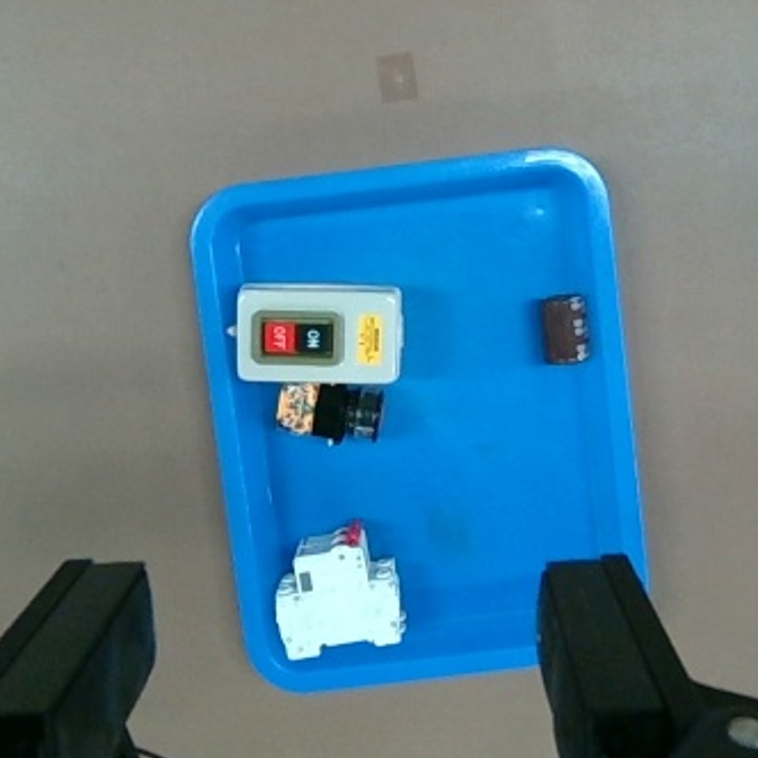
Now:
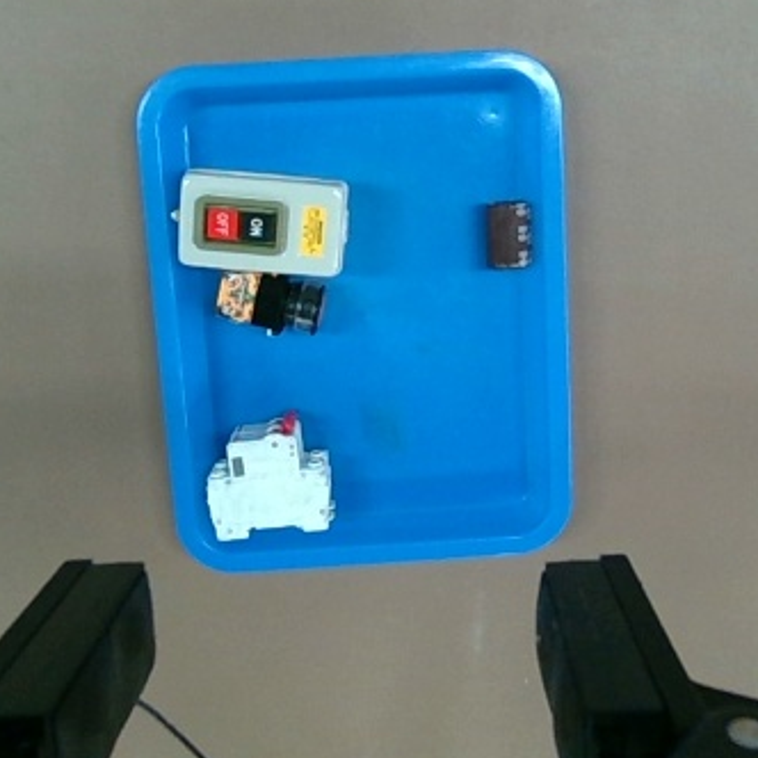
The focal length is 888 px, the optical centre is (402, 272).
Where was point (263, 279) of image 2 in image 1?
[322, 389]
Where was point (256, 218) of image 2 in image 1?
[313, 329]
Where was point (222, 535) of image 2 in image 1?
[293, 654]
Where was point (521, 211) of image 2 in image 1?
[575, 304]
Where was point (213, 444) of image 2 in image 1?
[279, 559]
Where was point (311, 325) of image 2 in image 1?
[372, 432]
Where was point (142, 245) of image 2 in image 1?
[201, 362]
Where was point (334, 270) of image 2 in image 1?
[392, 376]
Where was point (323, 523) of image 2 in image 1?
[394, 636]
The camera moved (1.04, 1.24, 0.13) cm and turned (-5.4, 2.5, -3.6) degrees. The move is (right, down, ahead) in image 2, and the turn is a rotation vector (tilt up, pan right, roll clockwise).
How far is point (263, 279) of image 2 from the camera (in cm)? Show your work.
Same point in image 1: (322, 389)
Lens distortion: small
Without the rotation = (322, 389) rotated by (5.4, -2.5, 3.6) degrees = (279, 299)
Parallax in y = 299 - 279 = 20 px
Pixels from centre = 299 - 272 = 27 px
Depth = (focal length · move down - pixels from centre · move ahead) / parallax = (888 · 1.24 - 27 · 0.13) / 20 = (1101.12 - 3.51) / 20 = 1097.61 / 20 = 54.9 cm
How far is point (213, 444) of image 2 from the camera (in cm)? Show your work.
Same point in image 1: (279, 559)
Lens distortion: small
Without the rotation = (279, 559) rotated by (5.4, -2.5, 3.6) degrees = (228, 462)
Parallax in y = 462 - 444 = 18 px
Pixels from centre = 462 - 272 = 190 px
Depth = (focal length · move down - pixels from centre · move ahead) / parallax = (888 · 1.24 - 190 · 0.13) / 18 = (1101.12 - 24.7) / 18 = 1076.42 / 18 = 59.8 cm
